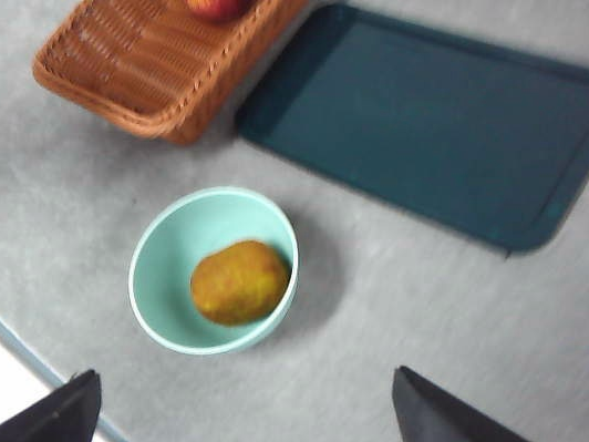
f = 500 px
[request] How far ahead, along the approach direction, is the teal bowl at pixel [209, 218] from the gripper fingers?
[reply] For the fingertips to be even with the teal bowl, the arm must advance 259 mm.
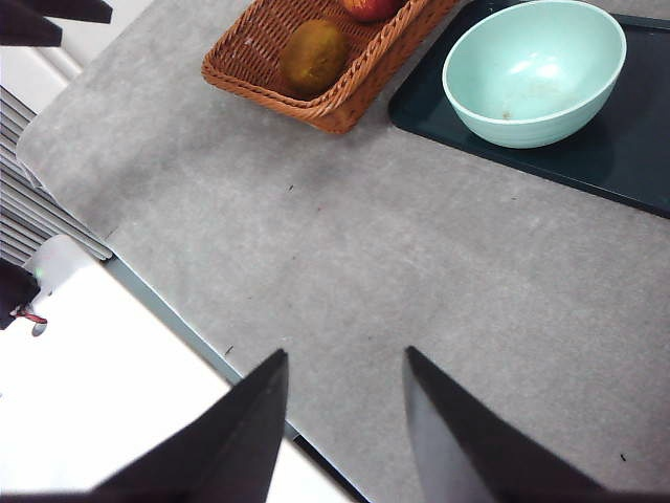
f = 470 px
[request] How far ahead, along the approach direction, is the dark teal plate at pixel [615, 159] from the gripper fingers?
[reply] For the fingertips to be even with the dark teal plate, the arm must advance 227 mm.
